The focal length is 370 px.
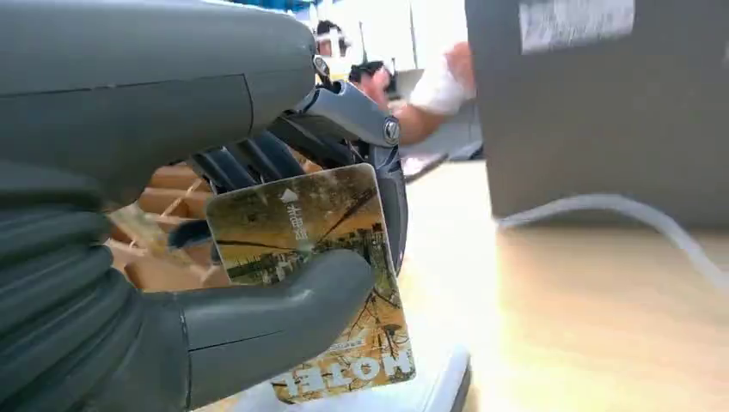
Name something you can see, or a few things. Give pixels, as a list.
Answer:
- yellow-brown hotel card (344,233)

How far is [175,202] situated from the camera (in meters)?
0.294
